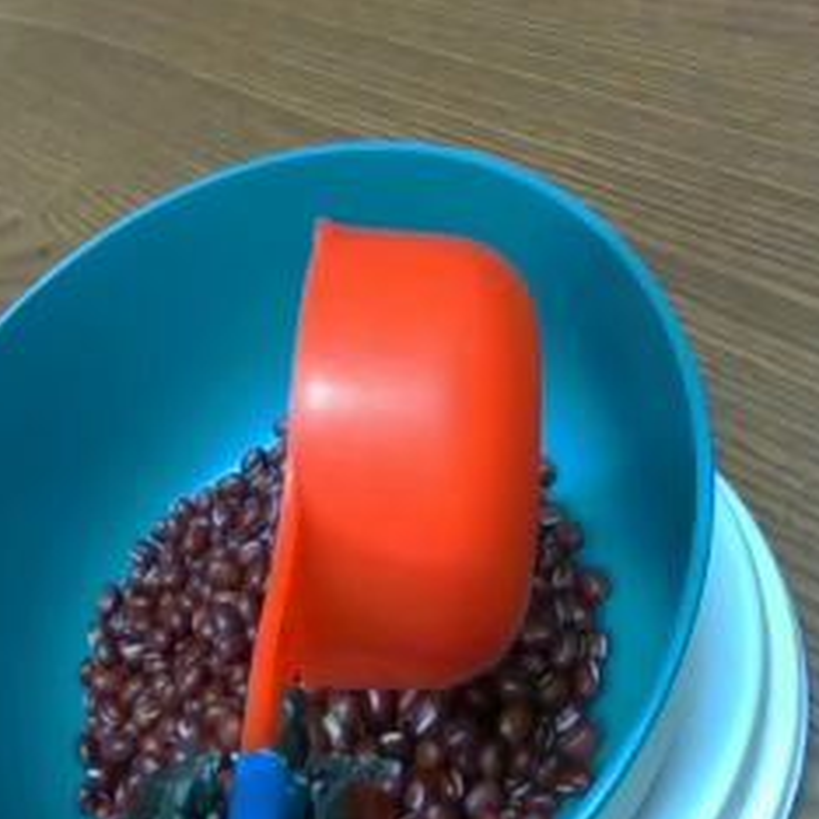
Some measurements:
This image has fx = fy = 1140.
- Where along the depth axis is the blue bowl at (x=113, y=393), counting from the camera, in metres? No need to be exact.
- About 0.27 m from the camera.
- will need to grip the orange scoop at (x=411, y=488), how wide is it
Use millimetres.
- About 31 mm across.
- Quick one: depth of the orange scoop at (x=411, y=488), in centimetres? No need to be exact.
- The orange scoop at (x=411, y=488) sits about 13 cm away.
